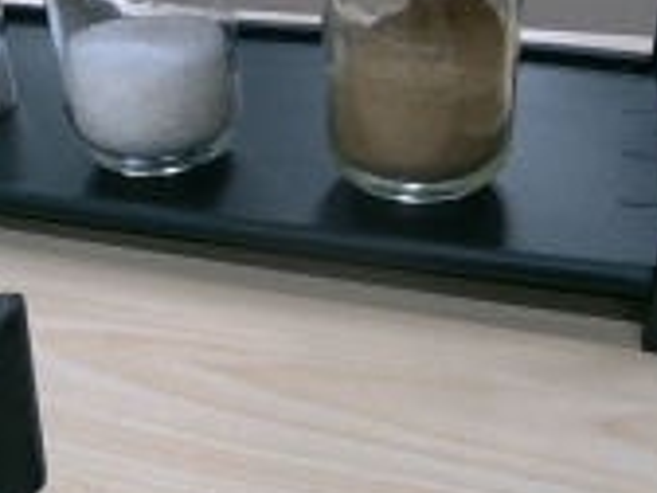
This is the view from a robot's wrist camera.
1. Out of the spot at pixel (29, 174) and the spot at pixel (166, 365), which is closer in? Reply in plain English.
Looking at the spot at pixel (29, 174) and the spot at pixel (166, 365), the camera sits closer to the spot at pixel (166, 365).
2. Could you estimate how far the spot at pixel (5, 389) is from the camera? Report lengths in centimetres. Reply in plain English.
Seen from the camera, the spot at pixel (5, 389) lies at a depth of 7.6 cm.
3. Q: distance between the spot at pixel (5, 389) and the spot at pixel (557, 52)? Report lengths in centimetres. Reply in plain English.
The estimated distance from the spot at pixel (557, 52) to the spot at pixel (5, 389) is 34.9 cm.
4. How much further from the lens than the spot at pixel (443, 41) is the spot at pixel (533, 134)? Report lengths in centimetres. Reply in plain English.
The offset in depth of the spot at pixel (533, 134) relative to the spot at pixel (443, 41) is 8.1 cm.
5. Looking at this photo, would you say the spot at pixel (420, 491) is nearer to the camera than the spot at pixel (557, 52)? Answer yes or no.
yes
